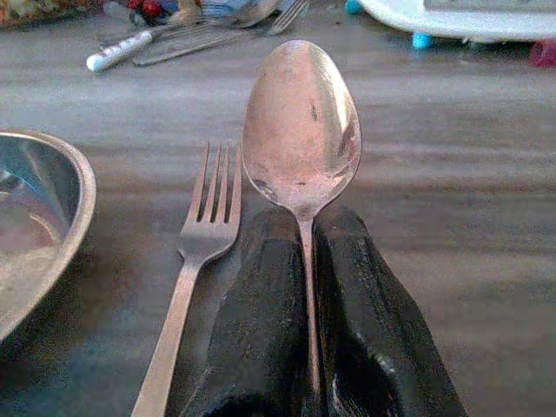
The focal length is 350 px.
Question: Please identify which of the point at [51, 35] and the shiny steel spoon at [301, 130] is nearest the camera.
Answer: shiny steel spoon at [301, 130]

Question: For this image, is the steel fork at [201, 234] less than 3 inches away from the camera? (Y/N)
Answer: N.

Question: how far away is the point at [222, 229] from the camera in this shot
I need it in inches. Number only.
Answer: 5.3

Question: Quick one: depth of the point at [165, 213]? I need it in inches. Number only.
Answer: 5.7

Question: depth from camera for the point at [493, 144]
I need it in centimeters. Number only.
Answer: 18.0

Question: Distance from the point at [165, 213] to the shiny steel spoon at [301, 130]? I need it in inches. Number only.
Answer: 2.6

